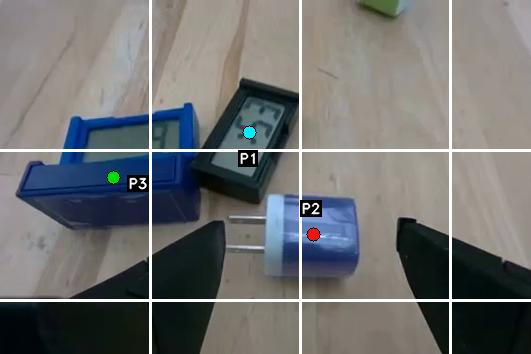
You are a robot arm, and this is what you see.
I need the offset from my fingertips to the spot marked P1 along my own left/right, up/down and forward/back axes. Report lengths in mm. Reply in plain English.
26mm to the left, 22mm up and 60mm forward, relative to the hand.

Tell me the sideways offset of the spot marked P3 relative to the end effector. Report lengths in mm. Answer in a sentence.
It's 74mm to the left.

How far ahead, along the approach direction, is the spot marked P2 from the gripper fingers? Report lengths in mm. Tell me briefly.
About 6mm.

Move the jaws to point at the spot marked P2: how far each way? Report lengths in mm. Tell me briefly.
Approximately 2mm to the right and 4mm down.

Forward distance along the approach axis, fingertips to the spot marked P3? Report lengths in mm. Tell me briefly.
Around 18mm to go.

